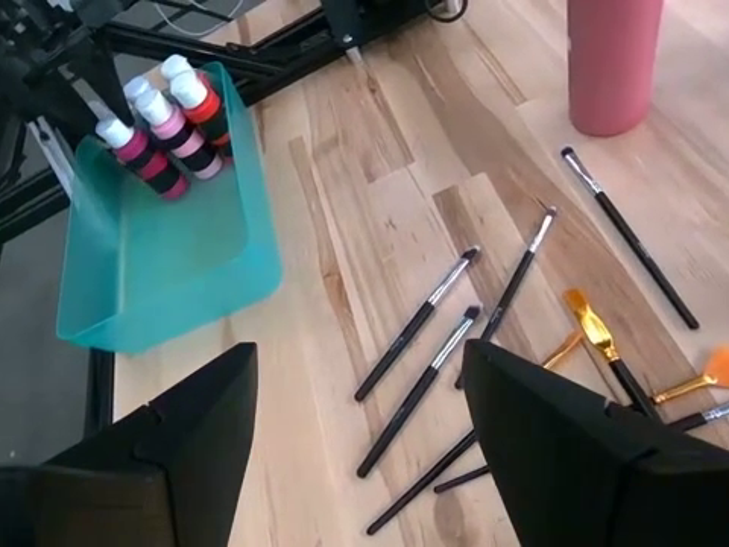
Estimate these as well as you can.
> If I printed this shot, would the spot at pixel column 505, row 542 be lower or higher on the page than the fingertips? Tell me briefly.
In the shot, the spot at pixel column 505, row 542 appears lower than the fingertips.
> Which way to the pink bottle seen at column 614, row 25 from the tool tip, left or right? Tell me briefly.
right
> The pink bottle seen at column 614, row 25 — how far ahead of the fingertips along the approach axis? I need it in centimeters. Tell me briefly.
21.3 cm.
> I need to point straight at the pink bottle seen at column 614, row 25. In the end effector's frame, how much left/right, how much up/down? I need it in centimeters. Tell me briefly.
It's 15.4 cm to the right and 9.1 cm up.
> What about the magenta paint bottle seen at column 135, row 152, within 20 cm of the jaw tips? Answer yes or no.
No
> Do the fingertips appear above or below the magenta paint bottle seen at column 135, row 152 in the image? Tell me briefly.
In the image, the fingertips are below the magenta paint bottle seen at column 135, row 152.
